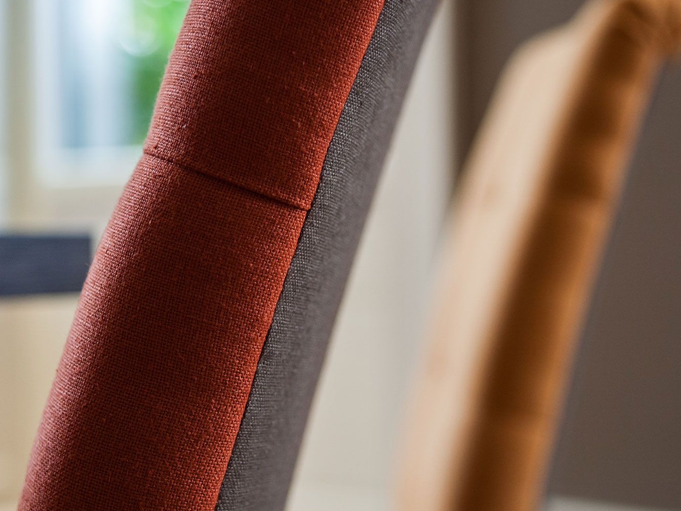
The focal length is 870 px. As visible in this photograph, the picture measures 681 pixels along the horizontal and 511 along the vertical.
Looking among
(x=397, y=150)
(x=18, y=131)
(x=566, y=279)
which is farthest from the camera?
(x=18, y=131)

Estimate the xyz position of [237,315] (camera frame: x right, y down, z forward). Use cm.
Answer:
(-4, 2, 34)

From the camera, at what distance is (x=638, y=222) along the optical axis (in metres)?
1.55

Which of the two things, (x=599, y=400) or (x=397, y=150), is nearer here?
(x=599, y=400)

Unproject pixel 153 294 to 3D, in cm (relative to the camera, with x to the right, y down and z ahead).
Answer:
(-7, 2, 34)

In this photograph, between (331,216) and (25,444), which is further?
(25,444)

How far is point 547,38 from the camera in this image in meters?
1.08

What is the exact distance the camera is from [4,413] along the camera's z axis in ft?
8.19

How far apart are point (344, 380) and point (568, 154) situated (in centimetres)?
135

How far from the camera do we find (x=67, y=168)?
2596 mm

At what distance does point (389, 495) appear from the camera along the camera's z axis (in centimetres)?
192

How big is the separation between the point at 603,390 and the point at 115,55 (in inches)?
74.0

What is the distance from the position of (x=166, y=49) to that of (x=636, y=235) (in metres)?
1.70

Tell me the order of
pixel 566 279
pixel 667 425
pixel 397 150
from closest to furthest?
pixel 566 279 < pixel 667 425 < pixel 397 150

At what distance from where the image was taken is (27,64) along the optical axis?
8.42 feet

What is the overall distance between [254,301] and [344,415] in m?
1.68

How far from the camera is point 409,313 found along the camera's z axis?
1.88 meters

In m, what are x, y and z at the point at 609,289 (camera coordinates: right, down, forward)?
(0.50, 0.06, 1.58)

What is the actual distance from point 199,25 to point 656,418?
4.58 feet

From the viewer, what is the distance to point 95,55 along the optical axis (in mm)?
2762

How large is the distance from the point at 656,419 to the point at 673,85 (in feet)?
1.98

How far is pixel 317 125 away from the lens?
34 cm

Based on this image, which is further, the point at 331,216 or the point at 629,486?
the point at 629,486
